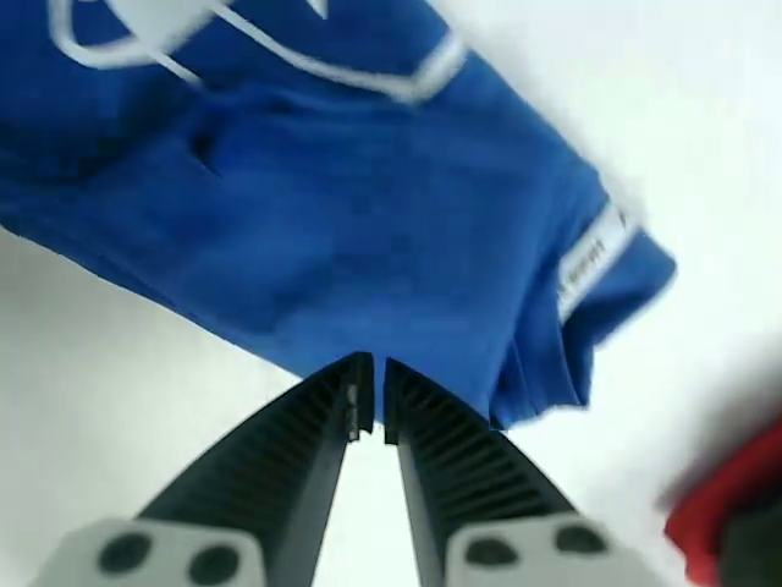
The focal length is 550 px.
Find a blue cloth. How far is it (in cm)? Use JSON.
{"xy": [319, 219], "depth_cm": 15.6}
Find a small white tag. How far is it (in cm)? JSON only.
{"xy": [590, 259], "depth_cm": 15.2}
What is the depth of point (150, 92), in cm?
15.3
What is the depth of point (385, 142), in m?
0.149
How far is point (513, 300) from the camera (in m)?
0.153
